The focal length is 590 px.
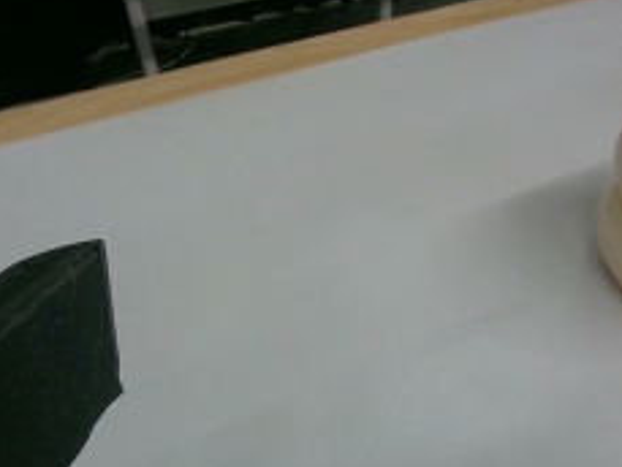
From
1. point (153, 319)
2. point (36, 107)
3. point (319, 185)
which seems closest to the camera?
point (153, 319)

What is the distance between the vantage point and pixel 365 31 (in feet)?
1.739

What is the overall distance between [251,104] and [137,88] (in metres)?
0.126

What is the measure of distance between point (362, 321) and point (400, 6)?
2281 mm

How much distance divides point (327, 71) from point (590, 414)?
30.1 cm

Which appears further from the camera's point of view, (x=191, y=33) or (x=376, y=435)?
(x=191, y=33)

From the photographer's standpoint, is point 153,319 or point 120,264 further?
point 120,264

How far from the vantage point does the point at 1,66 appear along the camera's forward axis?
1668 millimetres

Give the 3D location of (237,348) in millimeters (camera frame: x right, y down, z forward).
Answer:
(-28, 45, 231)

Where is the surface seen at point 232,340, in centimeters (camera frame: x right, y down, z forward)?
(-3.1, 4.2, 23.5)

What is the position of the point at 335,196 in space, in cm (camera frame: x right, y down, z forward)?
(1.3, -1.9, 30.5)

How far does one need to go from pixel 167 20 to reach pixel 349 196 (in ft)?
6.139

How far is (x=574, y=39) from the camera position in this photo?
0.439 metres

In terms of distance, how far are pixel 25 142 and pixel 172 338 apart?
0.206 m

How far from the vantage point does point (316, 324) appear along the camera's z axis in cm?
23.8

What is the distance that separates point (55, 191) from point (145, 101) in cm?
14.3

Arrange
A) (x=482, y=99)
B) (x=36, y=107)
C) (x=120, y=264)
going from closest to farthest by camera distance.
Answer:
(x=120, y=264), (x=482, y=99), (x=36, y=107)

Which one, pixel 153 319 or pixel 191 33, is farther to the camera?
pixel 191 33

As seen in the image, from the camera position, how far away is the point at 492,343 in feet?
0.729

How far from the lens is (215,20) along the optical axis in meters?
2.042

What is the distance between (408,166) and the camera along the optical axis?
32.1 cm

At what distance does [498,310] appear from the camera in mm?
234

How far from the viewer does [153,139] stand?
0.365 meters
